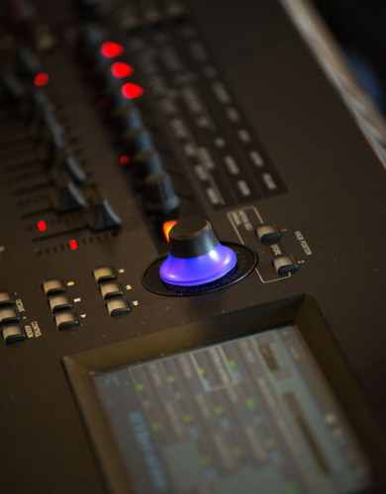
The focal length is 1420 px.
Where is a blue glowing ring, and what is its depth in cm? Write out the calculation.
Pixel: (198, 267)
Edge pixels: (160, 276), (237, 258)
Size in pixels = sqrt((237 - 160)^2 + (276 - 258)^2) = 79 px
Physical size ≈ 4.5 cm
Distance = focal length * physical size / size in pixels = 1420 * 4.5 / 79 = 80.9 cm
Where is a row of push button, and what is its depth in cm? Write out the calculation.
Pixel: (279, 256)
Edge pixels: (262, 224), (289, 272)
Size in pixels = sqrt((289 - 262)^2 + (272 - 224)^2) = 55 px
Physical size ≈ 3.1 cm
Distance = focal length * physical size / size in pixels = 1420 * 3.1 / 55 = 80.0 cm
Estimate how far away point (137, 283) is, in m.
0.820
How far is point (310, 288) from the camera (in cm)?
79.3
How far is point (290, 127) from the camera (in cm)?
94.3
